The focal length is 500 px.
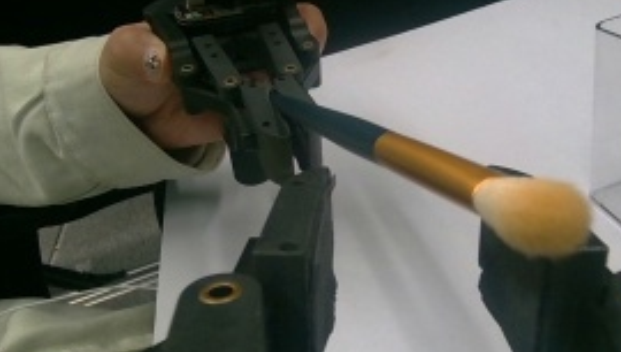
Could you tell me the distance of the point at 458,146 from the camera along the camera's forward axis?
0.346 m

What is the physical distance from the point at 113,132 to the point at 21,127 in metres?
0.069

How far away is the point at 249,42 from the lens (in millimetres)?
241

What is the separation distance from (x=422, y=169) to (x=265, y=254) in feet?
0.100

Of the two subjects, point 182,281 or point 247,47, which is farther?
point 182,281

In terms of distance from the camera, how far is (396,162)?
93mm

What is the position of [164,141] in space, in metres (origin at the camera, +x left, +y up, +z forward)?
(0.089, 0.021, 0.319)

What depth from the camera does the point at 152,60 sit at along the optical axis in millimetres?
229

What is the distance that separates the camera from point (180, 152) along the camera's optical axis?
33.3 centimetres

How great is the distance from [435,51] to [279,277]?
46.2 cm

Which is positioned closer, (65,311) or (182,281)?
(182,281)

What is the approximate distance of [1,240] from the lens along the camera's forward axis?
43.9 centimetres

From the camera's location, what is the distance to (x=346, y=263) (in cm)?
28.0

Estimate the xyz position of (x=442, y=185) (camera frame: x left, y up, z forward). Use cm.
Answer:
(-2.1, -0.2, 7.9)

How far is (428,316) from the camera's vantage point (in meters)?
0.235

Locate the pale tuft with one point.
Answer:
[532, 215]

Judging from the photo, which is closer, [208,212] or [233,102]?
[233,102]
